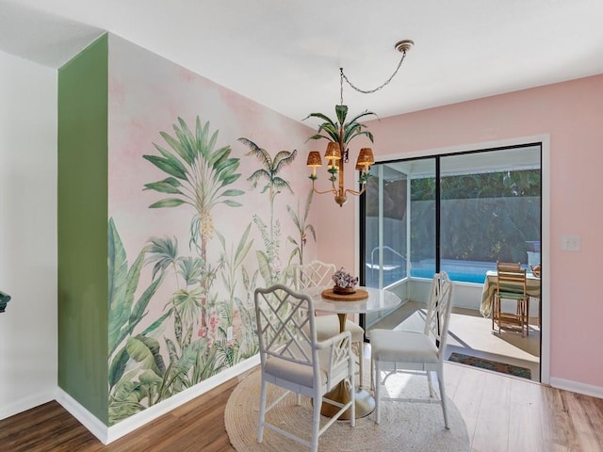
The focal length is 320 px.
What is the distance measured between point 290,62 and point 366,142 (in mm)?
1625

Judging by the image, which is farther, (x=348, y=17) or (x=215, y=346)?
(x=215, y=346)

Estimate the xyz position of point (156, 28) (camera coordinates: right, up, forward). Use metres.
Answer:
(-0.91, 1.25, 2.01)

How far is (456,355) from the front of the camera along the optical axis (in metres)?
3.23

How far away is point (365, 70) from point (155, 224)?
198 centimetres

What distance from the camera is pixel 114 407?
2037mm

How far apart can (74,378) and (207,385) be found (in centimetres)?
95

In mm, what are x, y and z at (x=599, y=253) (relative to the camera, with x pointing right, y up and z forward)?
(2400, -224, 2559)

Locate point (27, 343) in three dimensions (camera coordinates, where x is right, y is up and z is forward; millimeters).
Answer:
(-2043, -875, 2373)

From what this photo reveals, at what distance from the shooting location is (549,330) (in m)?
2.75

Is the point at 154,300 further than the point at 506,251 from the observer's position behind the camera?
No

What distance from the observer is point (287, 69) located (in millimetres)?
2510

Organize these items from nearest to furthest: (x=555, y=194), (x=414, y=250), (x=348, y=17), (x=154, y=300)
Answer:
(x=348, y=17) → (x=154, y=300) → (x=555, y=194) → (x=414, y=250)

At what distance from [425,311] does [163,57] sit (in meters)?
3.49

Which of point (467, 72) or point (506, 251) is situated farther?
point (506, 251)

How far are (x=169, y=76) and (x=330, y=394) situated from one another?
2.71m

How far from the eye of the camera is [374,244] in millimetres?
3906

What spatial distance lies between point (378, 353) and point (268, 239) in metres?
1.62

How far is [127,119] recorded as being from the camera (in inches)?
83.2

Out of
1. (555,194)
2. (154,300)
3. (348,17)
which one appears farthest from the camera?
(555,194)

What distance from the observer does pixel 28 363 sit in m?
2.38

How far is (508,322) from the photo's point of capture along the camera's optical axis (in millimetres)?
3254

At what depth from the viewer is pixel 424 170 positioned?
138 inches
